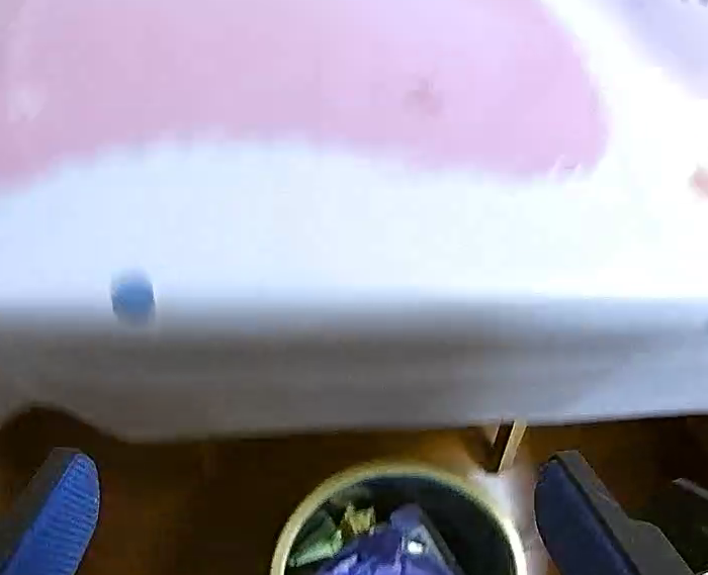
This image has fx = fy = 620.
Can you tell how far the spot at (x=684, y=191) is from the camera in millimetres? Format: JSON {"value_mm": 224}
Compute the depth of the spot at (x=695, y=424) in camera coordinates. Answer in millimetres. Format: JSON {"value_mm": 808}
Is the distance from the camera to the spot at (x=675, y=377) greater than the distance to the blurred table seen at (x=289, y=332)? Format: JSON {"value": true}
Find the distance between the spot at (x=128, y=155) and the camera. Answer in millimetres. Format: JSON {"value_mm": 198}
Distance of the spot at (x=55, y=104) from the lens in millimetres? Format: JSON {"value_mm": 205}
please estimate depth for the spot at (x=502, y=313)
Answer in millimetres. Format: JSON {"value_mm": 193}
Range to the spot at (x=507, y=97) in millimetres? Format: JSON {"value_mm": 232}
